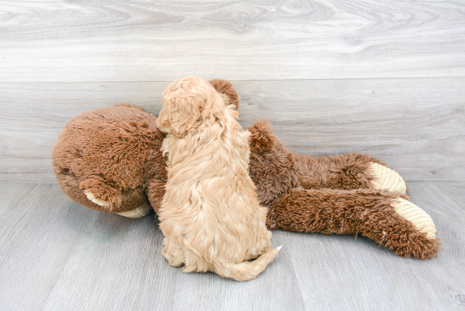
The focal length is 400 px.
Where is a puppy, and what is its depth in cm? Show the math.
Location: (209, 186)
Endpoints: (186, 76), (228, 277)
Size in pixels = sqrt((228 - 186)**2 + (277 - 76)**2) = 205 px
Real size ~ 29.0 cm
Depth = focal length * real size / size in pixels = 400 * 29.0 / 205 = 56.6 cm
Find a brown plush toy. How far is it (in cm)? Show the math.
Location: (279, 179)
Endpoints: (54, 145), (430, 219)
Size in pixels = sqrt((430 - 54)**2 + (219 - 145)**2) = 383 px
Real size ~ 61.9 cm
Depth = focal length * real size / size in pixels = 400 * 61.9 / 383 = 64.6 cm
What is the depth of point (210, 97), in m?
0.588
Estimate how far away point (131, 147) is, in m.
0.633
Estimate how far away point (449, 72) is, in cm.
74.5
